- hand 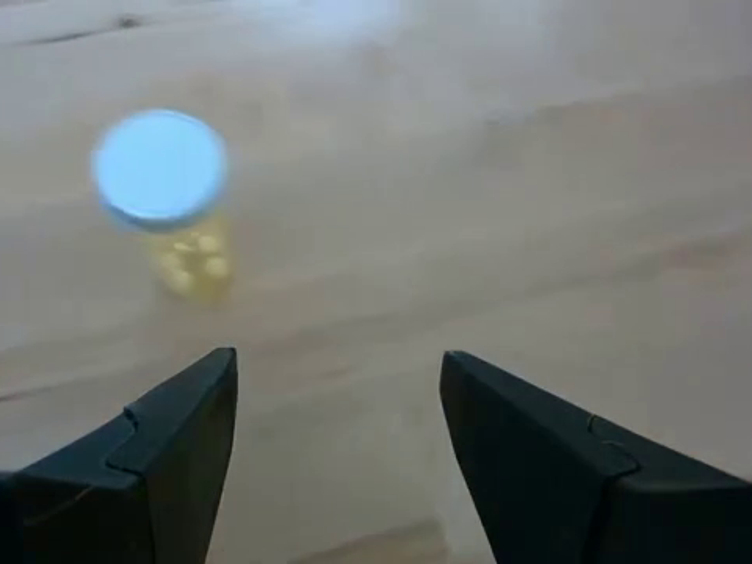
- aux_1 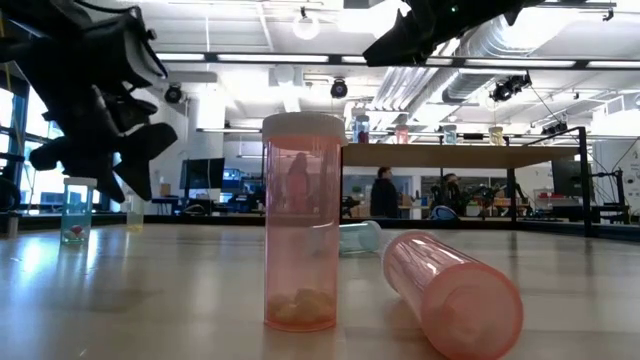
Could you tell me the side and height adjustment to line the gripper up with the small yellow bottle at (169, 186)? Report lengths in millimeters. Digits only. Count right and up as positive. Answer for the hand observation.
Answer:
-36, +40
